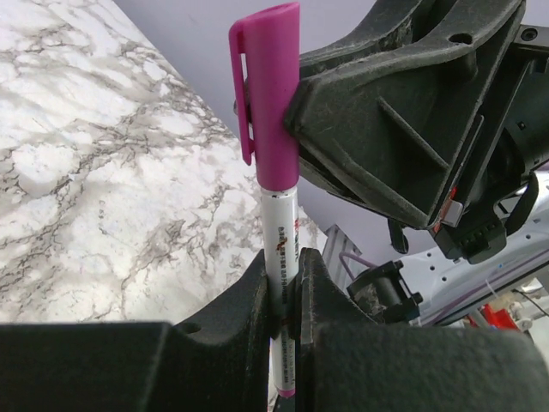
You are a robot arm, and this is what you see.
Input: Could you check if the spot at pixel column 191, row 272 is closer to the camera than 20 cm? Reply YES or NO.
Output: NO
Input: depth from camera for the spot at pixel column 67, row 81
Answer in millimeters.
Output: The distance between the lens and the spot at pixel column 67, row 81 is 468 mm.
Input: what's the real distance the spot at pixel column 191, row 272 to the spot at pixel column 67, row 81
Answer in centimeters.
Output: Measured in 3D, the distance from the spot at pixel column 191, row 272 to the spot at pixel column 67, row 81 is 27.7 cm.
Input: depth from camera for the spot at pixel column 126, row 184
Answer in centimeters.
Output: The z-distance from the camera to the spot at pixel column 126, row 184 is 43.3 cm.
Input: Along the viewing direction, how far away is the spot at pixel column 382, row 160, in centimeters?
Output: The range from the camera to the spot at pixel column 382, row 160 is 11.9 cm.
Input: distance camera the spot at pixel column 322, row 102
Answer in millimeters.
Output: The depth of the spot at pixel column 322, row 102 is 86 mm.
